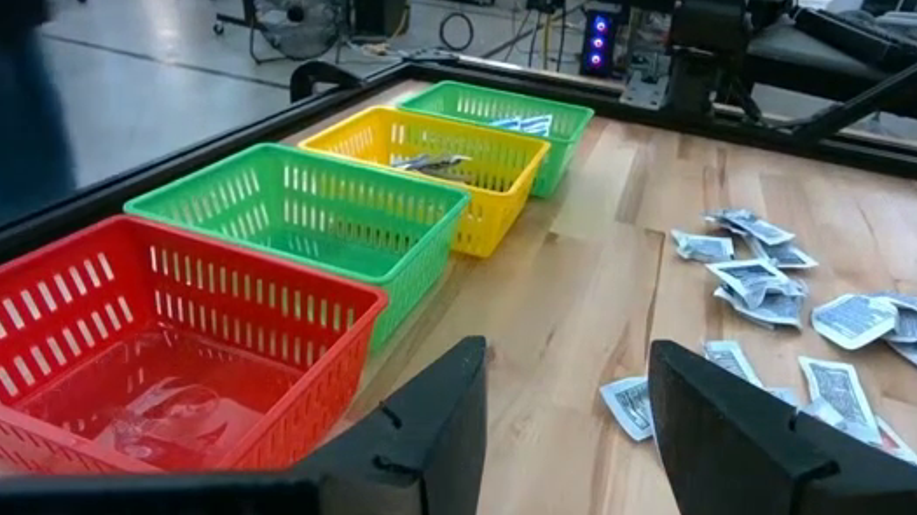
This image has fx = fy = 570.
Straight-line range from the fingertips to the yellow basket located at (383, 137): 41.4 centimeters.
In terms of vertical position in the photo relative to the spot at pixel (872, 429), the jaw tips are further up.
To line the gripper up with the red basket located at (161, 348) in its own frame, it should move 19.3 centimeters to the left and 8.2 centimeters down.
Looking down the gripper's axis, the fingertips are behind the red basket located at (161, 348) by 15.5 centimeters.
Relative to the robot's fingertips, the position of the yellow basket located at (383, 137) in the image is higher.
